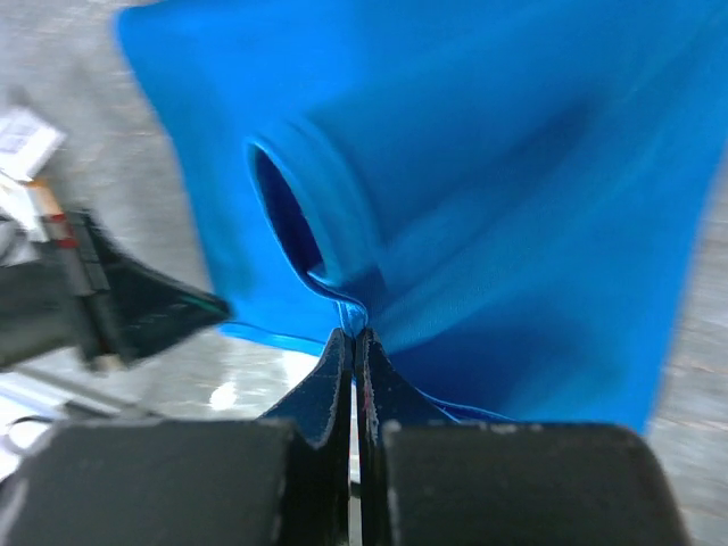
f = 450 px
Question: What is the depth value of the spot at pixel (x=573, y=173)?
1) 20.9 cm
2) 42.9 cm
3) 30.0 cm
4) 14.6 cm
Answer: 1

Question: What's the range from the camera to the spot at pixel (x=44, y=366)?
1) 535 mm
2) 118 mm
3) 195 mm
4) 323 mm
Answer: 1

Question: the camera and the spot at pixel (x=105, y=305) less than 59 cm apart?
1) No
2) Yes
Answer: 2

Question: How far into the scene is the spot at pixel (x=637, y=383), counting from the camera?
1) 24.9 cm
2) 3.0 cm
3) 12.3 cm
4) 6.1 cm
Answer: 1

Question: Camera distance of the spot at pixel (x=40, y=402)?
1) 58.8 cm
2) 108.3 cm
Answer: 1

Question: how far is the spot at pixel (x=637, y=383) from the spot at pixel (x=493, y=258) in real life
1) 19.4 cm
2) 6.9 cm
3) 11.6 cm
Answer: 3

